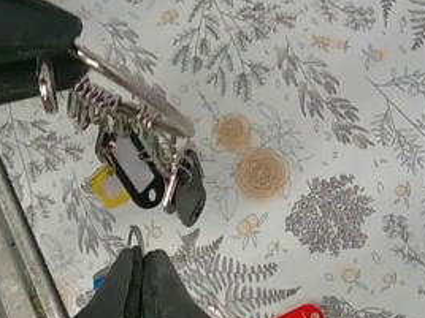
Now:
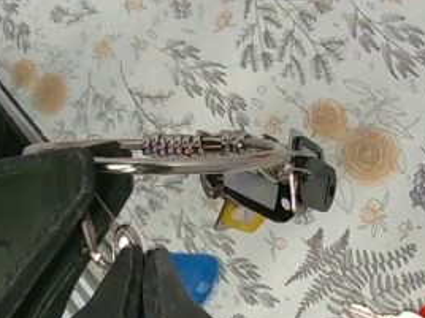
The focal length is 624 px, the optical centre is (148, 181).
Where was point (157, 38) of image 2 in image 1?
[103, 13]
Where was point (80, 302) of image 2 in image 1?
out of view
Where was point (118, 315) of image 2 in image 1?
on the gripper
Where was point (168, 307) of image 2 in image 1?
on the gripper
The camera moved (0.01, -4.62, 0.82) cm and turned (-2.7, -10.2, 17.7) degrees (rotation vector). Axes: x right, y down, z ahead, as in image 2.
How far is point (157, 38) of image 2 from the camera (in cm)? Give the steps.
In image 1: (103, 13)
Lens distortion: small
With the camera's turn undone = (103, 13) rotated by (2.7, 10.2, -17.7) degrees = (159, -13)
Disparity in y = -13 − 38 = -51 px
Pixels from centre = -13 − 181 = -194 px
Depth = (focal length × move down − pixels from centre × move ahead) / disparity = (624 × (-4.62) − (-194) × 0.82) / (-51) = (-2882.88 − (-159.08)) / (-51) = -2723.8 / (-51) = 53.4 cm
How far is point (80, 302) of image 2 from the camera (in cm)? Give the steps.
In image 1: out of view, so can't triangulate
Depth by eye ≈ 53.1 cm
